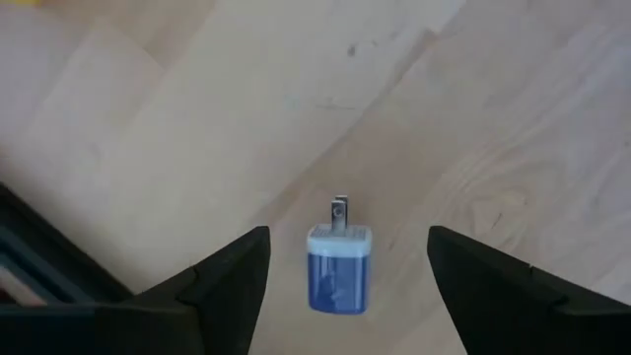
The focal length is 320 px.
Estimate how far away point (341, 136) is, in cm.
15.4
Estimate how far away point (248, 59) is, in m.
0.152
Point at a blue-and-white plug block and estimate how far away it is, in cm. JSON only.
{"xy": [339, 271], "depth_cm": 13.5}
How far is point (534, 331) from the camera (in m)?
0.061
